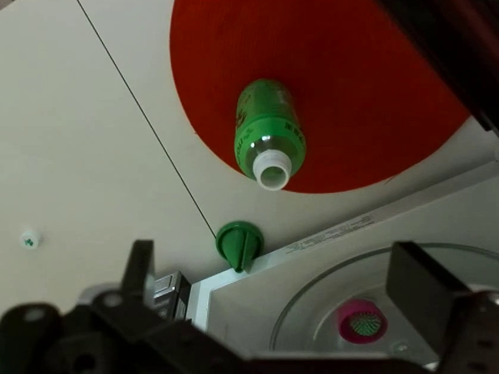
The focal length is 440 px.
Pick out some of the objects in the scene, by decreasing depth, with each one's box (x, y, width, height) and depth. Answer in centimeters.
green plastic knob: [215, 221, 49, 52]; 61.5 cm
pink round strainer: [337, 299, 50, 45]; 56.1 cm
green plastic bottle: [235, 79, 71, 112]; 38.2 cm
white bottle cap: [252, 149, 40, 42]; 38.0 cm

